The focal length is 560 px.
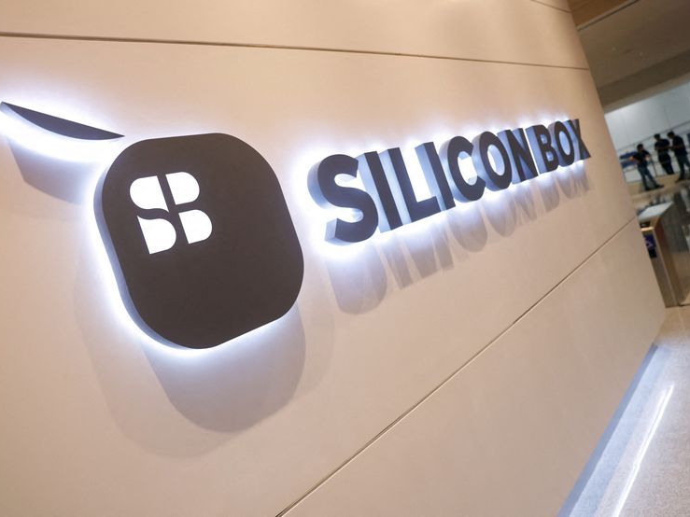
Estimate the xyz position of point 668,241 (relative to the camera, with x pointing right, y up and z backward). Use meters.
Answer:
(3.36, 0.18, -5.85)

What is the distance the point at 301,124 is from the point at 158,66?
0.53 m

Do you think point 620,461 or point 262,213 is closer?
point 262,213

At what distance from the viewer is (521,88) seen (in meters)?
3.54

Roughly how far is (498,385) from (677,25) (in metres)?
10.5

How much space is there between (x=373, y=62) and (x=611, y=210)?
2.92 m

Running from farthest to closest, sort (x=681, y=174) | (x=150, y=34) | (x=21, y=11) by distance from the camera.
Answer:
(x=681, y=174) > (x=150, y=34) > (x=21, y=11)

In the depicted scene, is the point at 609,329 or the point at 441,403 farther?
the point at 609,329

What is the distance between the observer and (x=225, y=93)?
1686 millimetres

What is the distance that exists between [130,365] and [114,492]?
276mm

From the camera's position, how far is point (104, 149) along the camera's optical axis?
138 centimetres

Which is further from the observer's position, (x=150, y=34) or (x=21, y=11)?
(x=150, y=34)

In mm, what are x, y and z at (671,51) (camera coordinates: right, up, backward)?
(7527, 4767, -12949)

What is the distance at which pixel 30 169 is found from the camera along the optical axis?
1.24 meters

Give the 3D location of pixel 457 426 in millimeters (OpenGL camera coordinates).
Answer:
(433, -652, -2160)

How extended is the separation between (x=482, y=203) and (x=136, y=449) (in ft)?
6.46

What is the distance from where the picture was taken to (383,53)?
240 centimetres

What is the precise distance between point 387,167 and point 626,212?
3.45 metres

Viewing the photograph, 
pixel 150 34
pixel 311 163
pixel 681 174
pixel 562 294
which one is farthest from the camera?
pixel 681 174

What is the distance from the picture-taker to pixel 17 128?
1.23 m

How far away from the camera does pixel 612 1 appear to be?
21.8 feet

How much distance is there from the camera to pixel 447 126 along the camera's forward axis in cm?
267

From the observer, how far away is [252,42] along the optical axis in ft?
6.00
